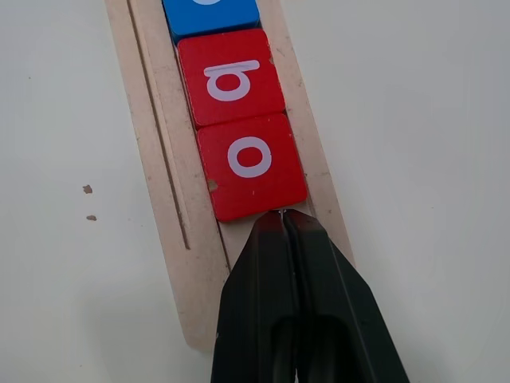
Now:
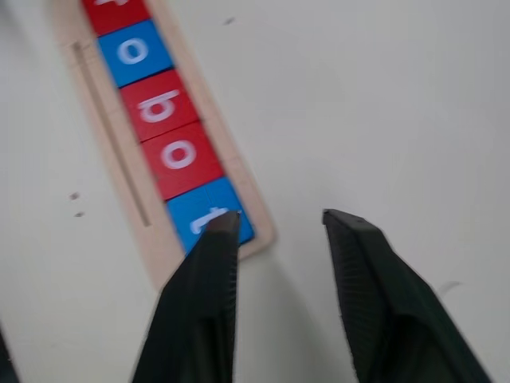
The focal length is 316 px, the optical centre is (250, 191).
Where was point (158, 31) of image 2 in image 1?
out of view
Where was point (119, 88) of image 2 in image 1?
[178, 37]
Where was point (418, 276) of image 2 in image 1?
on the gripper
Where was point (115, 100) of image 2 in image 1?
[168, 56]
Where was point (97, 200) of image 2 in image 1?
[120, 199]
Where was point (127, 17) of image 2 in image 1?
out of view
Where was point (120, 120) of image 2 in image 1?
[172, 89]
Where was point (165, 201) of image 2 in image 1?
[219, 221]
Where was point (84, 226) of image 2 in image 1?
[97, 233]
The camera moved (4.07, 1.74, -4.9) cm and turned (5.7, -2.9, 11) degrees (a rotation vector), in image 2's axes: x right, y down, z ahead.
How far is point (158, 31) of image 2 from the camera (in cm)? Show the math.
Match in image 1: out of view, so can't triangulate
Estimated depth ~ 17.3 cm
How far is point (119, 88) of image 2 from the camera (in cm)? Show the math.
Match in image 1: (178, 37)
Lens distortion: small
Corrected for the turn = (178, 37) rotated by (-5.7, 2.9, -11) degrees = (173, 90)
Shift in x = 173 - 119 = 54 px
Pixels from centre = 173 - 250 = -77 px
Depth = (focal length * move right - pixels from centre * move ahead) / shift = (316 * 4.07 - (-77) * (-4.9)) / 54 = (1286.12 - 377.3) / 54 = 908.82 / 54 = 16.8 cm
